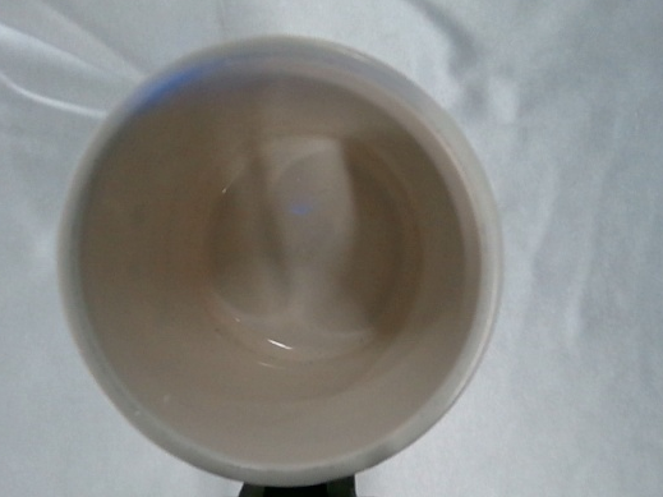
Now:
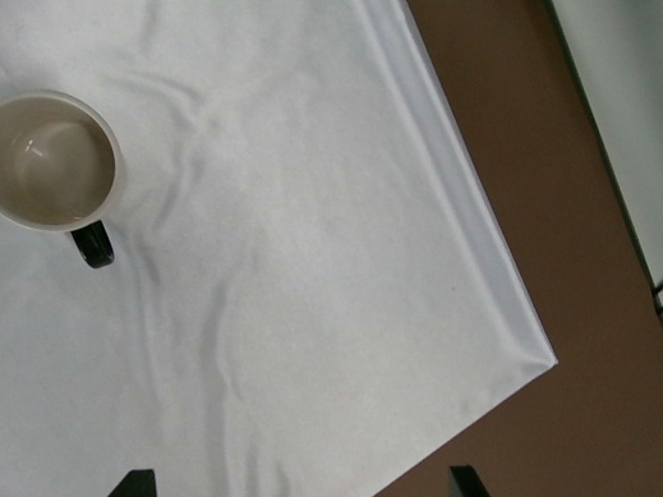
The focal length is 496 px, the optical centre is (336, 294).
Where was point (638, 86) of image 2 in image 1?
out of view
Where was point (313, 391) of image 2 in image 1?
out of view
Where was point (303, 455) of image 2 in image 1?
out of view
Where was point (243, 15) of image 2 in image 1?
out of view
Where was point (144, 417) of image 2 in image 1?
out of view
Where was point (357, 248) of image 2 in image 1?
[624, 368]
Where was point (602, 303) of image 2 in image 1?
out of view
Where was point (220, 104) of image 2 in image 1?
[496, 68]
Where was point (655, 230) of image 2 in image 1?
out of view
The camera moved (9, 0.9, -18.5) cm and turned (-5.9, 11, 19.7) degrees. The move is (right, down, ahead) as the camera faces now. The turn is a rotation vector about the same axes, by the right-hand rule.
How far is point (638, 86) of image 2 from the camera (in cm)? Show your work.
Match in image 1: out of view, so can't triangulate
Depth ≈ 57.3 cm
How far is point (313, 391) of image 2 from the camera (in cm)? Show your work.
Match in image 1: out of view, so can't triangulate
Depth ≈ 50.5 cm
